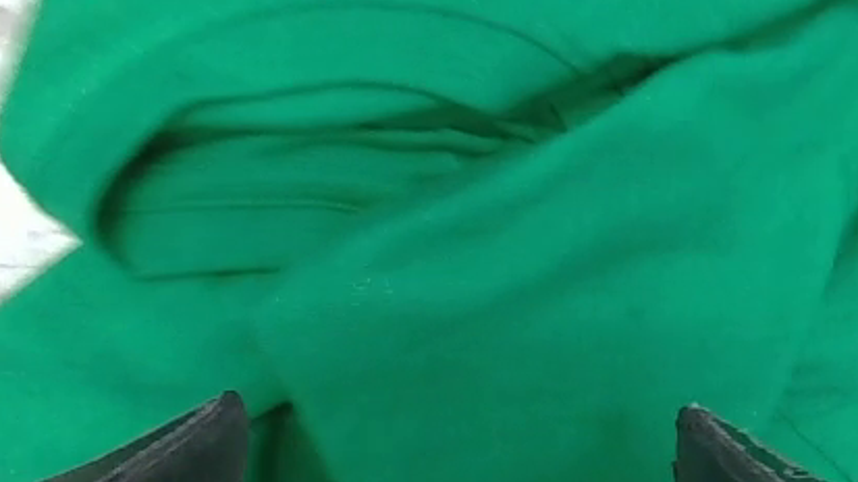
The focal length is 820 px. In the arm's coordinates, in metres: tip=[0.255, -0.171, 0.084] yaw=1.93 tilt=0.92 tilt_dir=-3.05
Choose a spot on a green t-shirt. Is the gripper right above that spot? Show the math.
Green t-shirt: pixel (485, 144)
Where the gripper would land: (419, 405)
Gap right in the image ≈ 0.019 m
Gap up in the image ≈ 0.061 m
Image right, in the arm's axes = (cos(yaw), sin(yaw)) = (cos(1.93), sin(1.93)) = (-0.352, 0.936)
Image up, in the arm's axes = (-sin(yaw), cos(yaw)) = (-0.936, -0.352)
Move = gap right × image right + gap up × image up = 0.019 × (-0.352, 0.936) + 0.061 × (-0.936, -0.352) = (-0.064, -0.004) m
Target = tip + move = (0.255, -0.171) + (-0.064, -0.004) = (0.191, -0.175) m
Distance to move = √((-0.064)² + (-0.004)²) = 0.064 m
Lined up (within 0.02 m)? 0.064 ≥ 0.02, so no
